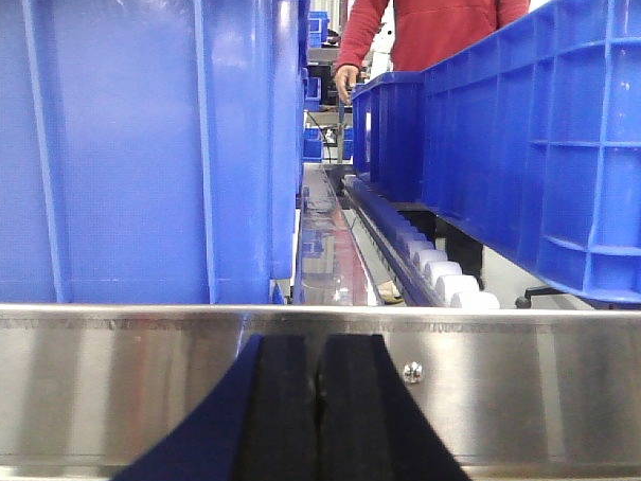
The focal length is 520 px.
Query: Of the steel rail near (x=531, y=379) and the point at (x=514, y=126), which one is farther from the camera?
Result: point at (x=514, y=126)
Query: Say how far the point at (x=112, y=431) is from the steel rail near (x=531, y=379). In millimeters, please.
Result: 185
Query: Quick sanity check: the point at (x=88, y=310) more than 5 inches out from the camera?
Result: yes
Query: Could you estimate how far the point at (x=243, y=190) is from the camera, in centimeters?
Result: 24.0
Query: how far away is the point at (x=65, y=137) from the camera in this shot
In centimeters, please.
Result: 21.2
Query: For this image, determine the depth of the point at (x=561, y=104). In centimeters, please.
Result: 28.2
